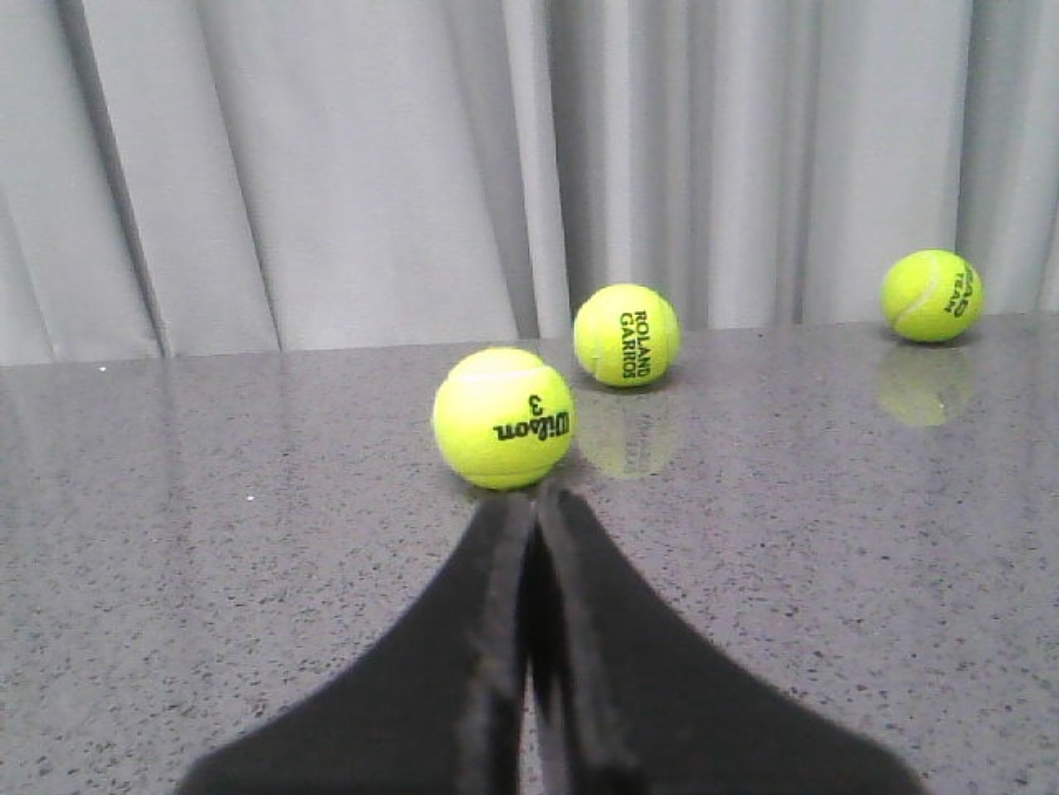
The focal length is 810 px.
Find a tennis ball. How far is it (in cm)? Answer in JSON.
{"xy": [502, 421], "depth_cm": 36.7}
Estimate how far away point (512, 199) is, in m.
0.648
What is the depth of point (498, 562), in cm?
9.6
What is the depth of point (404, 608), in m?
0.306
